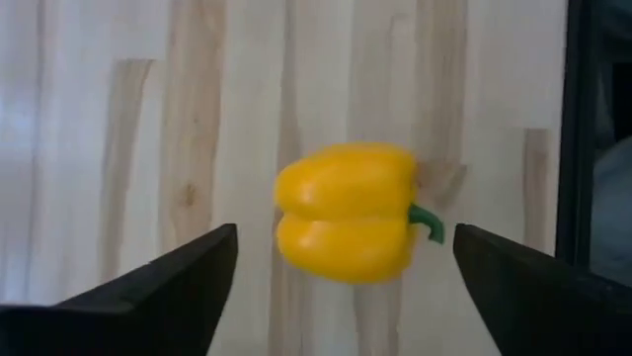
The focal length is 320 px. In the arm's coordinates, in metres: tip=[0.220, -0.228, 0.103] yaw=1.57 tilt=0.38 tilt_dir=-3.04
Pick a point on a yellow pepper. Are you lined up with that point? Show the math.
Yellow pepper: at (346, 189)
Spot straight below the gripper: (344, 223)
Error right in the picture: about 0.001 m
Error up in the picture: about 0.017 m
Picture right, in the arm's axes = (cos(yaw), sin(yaw)) = (cos(1.57), sin(1.57)) = (0.001, 1.000)
Picture up, in the arm's axes = (-sin(yaw), cos(yaw)) = (-1.000, 0.001)
Move = error right * picture right + error up * picture up = 0.001 * (0.001, 1.000) + 0.017 * (-1.000, 0.001) = (-0.017, 0.001) m
New position = tip + move = (0.220, -0.228) + (-0.017, 0.001) = (0.203, -0.227) m
Distance to move = sqrt((-0.017)^2 + 0.001^2) = 0.017 m
Lined up (within 0.02 m)? 0.017 < 0.02, so yes
